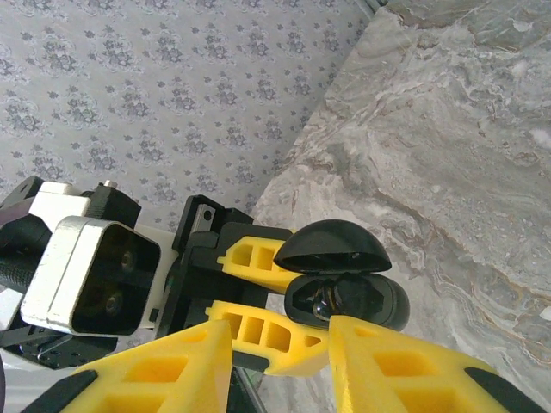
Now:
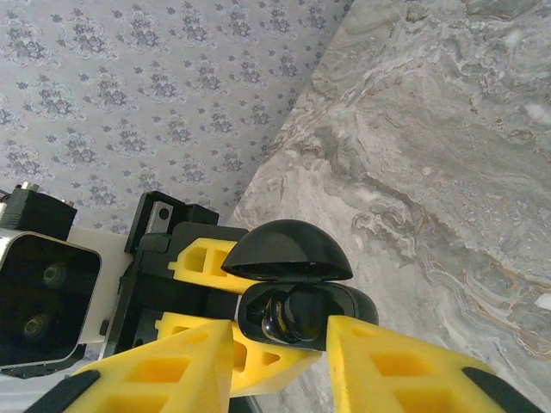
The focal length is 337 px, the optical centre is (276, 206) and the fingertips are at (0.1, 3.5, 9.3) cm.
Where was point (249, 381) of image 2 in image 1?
[292, 361]
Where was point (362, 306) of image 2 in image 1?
[399, 295]
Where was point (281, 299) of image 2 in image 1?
[330, 286]
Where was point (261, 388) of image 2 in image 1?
[301, 369]
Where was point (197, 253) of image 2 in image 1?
[244, 249]
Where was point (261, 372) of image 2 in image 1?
[303, 352]
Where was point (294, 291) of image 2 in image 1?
[340, 279]
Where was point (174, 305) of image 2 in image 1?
[219, 295]
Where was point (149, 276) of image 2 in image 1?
[198, 269]
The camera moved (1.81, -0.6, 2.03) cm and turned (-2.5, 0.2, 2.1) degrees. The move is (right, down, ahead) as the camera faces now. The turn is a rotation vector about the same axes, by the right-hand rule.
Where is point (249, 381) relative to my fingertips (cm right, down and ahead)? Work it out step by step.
In image 1: (292, 361)
Lens distortion: small
With the camera's turn undone = (292, 361) rotated by (2.5, -0.2, -2.1) degrees = (296, 343)
Shift in x = 296 − 249 = 47 px
Pixels from centre = 296 − 276 = 20 px
Depth = (focal length × move right − pixels from centre × move ahead) ÷ shift = (337 × 1.81 − 20 × 2.03) ÷ 47 = (609.97 − 40.6) ÷ 47 = 569.37 ÷ 47 = 12.1 cm
Right of the camera = (x − centre x) × depth ÷ focal length = (249 − 276) × 12.1 ÷ 337 = -1.0 cm
Down from the camera = (y − centre y) × depth ÷ focal length = (381 − 206) × 12.1 ÷ 337 = 6.3 cm
Offset = (right, down, depth) − fingertips = (-1.0, 6.3, 12.1) − (0.1, 3.5, 9.3) = (-1.1, 2.8, 2.8) cm
If I closed now, would that point be between the fingertips? no
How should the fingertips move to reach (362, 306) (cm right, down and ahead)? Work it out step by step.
In image 1: (399, 295)
Lens distortion: small
With the camera's turn undone = (399, 295) rotated by (2.5, -0.2, -2.1) degrees = (399, 275)
Shift in x = 399 − 362 = 37 px
Pixels from centre = 399 − 276 = 123 px
Depth = (focal length × move right − pixels from centre × move ahead) ÷ shift = (337 × 1.81 − 123 × 2.03) ÷ 37 = (609.97 − 249.69) ÷ 37 = 360.28 ÷ 37 = 9.7 cm
Right of the camera = (x − centre x) × depth ÷ focal length = (362 − 276) × 9.7 ÷ 337 = 2.5 cm
Down from the camera = (y − centre y) × depth ÷ focal length = (306 − 206) × 9.7 ÷ 337 = 2.9 cm
Offset = (right, down, depth) − fingertips = (2.5, 2.9, 9.7) − (0.1, 3.5, 9.3) = (2.4, -0.6, 0.4) cm
If I closed now, would that point be between the fingertips? maybe
